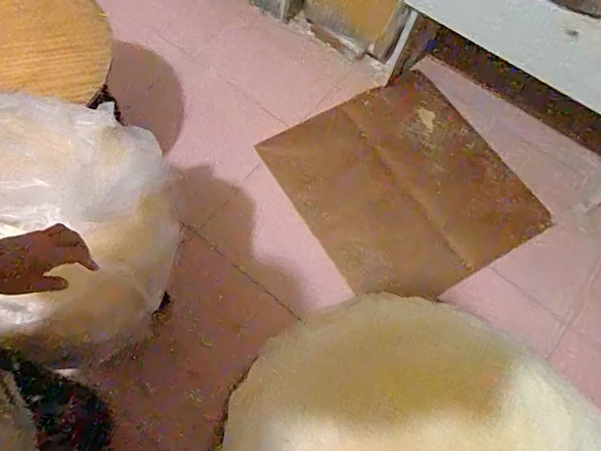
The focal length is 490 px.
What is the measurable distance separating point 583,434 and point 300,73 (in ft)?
4.732

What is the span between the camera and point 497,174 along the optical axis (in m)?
1.668

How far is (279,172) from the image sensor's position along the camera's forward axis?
1.632 m

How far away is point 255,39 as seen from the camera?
188.4 centimetres

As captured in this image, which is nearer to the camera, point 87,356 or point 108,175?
point 87,356

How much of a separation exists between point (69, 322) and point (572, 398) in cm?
81.8

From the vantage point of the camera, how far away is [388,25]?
171.6 cm

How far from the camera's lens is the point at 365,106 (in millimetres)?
1792

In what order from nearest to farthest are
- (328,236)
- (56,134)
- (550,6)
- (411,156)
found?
1. (56,134)
2. (550,6)
3. (328,236)
4. (411,156)

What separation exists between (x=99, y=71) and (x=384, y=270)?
3.196 feet

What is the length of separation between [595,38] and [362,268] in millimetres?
808

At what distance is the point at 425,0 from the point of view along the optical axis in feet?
4.713

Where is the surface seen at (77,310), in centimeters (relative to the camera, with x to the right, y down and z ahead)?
(-38.6, 14.7, 80.9)

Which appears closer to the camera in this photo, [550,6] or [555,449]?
[555,449]

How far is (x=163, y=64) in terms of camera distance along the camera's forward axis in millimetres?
1763

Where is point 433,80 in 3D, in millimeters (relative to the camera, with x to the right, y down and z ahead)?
(471, -521, 1826)

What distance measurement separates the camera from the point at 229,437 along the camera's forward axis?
0.764 m

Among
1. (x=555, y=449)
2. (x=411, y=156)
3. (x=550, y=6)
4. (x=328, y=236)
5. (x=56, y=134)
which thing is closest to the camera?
(x=555, y=449)

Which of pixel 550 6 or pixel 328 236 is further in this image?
pixel 328 236

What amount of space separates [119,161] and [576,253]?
1455mm

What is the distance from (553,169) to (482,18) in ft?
2.063

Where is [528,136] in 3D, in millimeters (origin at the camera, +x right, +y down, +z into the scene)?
(766, -304, 1760)

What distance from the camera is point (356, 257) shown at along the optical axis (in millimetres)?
1509
